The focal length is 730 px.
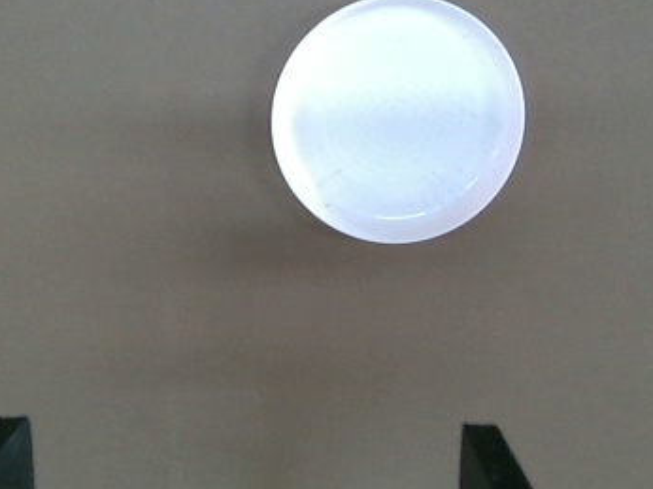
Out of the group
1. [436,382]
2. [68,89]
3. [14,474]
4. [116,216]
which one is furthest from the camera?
[436,382]

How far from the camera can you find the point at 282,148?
535 mm

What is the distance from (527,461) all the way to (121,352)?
357 mm

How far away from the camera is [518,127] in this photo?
1.759 feet

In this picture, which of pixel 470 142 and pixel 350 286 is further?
pixel 350 286

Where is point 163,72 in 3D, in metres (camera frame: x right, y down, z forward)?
(-0.121, -0.128, 0.530)

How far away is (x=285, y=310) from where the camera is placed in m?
0.597

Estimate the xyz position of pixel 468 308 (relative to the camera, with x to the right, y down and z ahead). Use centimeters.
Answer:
(11.4, 5.0, 60.0)

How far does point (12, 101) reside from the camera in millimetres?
533

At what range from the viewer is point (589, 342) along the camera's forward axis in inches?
24.15

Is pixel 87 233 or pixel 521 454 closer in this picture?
pixel 87 233

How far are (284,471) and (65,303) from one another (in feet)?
0.771

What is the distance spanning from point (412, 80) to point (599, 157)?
157mm

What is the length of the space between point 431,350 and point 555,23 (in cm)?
27.4

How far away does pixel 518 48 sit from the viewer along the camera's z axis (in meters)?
0.531

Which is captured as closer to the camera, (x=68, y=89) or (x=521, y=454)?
(x=68, y=89)

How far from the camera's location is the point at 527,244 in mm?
583

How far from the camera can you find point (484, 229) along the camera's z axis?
578 millimetres

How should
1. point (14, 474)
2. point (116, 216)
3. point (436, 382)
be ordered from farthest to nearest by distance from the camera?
point (436, 382) > point (116, 216) > point (14, 474)

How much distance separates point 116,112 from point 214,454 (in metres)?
0.302

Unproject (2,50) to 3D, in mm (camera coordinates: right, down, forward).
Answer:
(-240, -144, 520)

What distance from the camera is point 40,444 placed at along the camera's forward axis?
63.3 centimetres

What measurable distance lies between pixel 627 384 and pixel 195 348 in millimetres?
359
